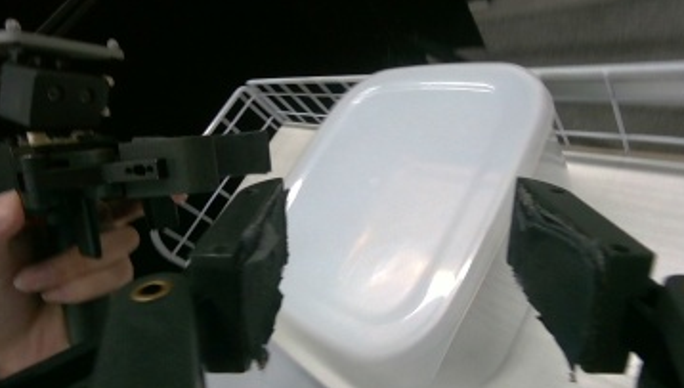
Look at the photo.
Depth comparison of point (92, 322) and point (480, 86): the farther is point (480, 86).
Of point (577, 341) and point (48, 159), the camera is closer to point (577, 341).
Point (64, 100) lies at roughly 9 in from the camera.
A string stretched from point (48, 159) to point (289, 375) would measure 14 in.
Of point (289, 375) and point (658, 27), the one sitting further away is point (658, 27).
